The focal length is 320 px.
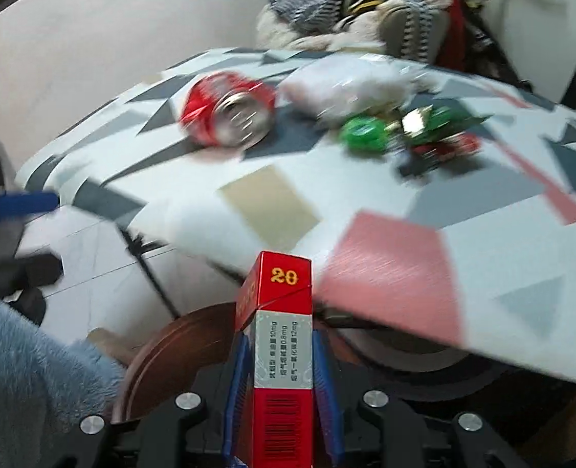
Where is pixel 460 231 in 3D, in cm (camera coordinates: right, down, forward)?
(11.1, -0.4, 18.2)

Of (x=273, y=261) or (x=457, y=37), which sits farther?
(x=457, y=37)

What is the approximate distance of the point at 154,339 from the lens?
31.6 cm

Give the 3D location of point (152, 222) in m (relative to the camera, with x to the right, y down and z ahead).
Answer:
(-0.104, -0.011, 0.226)

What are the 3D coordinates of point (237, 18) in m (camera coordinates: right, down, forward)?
(-0.190, -0.865, 1.028)

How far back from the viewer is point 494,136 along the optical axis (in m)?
0.283

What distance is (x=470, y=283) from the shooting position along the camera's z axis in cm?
15.4

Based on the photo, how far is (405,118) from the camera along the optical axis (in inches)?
10.49

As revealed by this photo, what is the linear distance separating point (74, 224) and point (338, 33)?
121.2cm

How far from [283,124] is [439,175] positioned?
0.547 feet

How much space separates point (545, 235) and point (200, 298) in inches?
29.86

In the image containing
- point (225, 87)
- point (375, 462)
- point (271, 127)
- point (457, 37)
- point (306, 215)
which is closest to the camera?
point (375, 462)

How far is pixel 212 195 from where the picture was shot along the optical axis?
9.16 inches

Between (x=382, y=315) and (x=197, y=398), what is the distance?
0.111m

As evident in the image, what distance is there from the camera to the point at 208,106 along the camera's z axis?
10.18 inches

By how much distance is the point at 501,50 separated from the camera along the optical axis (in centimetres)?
80.0

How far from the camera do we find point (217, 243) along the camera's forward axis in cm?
20.1

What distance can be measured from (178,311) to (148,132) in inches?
20.99

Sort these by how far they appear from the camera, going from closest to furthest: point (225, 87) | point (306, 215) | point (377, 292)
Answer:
point (377, 292), point (306, 215), point (225, 87)

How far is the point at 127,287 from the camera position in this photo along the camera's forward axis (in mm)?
832

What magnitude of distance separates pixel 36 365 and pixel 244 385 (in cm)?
30.9

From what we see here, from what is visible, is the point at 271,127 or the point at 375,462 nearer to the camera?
the point at 375,462

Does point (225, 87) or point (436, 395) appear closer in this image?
point (225, 87)
